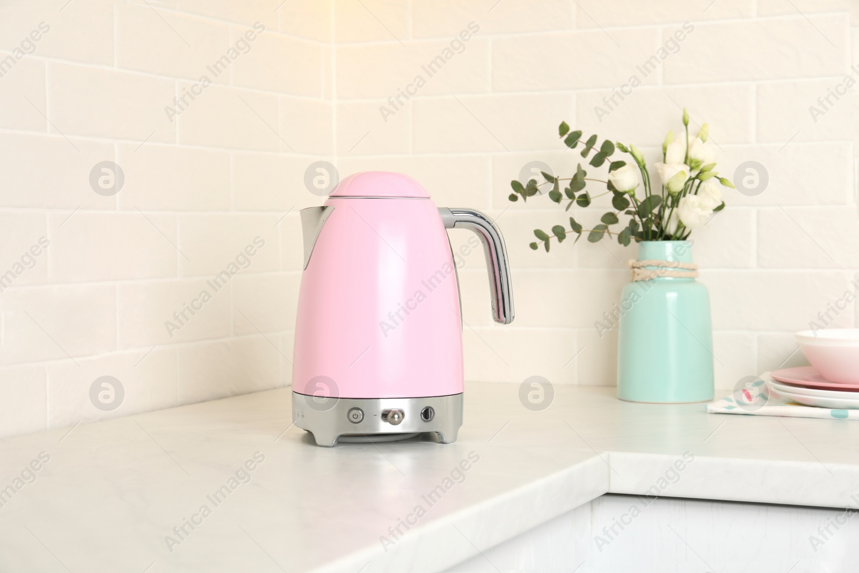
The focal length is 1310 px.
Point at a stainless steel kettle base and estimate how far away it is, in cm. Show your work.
Location: (376, 418)
Opposite edges: (292, 418), (460, 418)
Apparent span = 460 - 292 = 168 px
True span ≈ 15.9 cm
Distance = focal length * true span / apparent span = 1310 * 15.9 / 168 = 124.0 cm
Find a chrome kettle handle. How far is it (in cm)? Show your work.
Location: (492, 256)
Opposite edges: (466, 209), (512, 321)
Apparent span = sqrt((512 - 466)^2 + (321 - 209)^2) = 121 px
True span ≈ 12.2 cm
Distance = focal length * true span / apparent span = 1310 * 12.2 / 121 = 132.1 cm
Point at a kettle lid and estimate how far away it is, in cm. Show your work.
Location: (380, 186)
Opposite edges: (337, 185), (426, 190)
Apparent span = sqrt((426 - 337)^2 + (190 - 185)^2) = 89 px
True span ≈ 8.5 cm
Distance = focal length * true span / apparent span = 1310 * 8.5 / 89 = 125.1 cm
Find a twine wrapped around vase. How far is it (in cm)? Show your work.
Location: (661, 270)
Opposite edges: (629, 266), (697, 270)
Apparent span = sqrt((697 - 629)^2 + (270 - 266)^2) = 68 px
True span ≈ 7.8 cm
Distance = focal length * true span / apparent span = 1310 * 7.8 / 68 = 150.3 cm
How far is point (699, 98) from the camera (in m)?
1.58
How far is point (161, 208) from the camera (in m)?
1.48
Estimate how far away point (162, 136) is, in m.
1.48
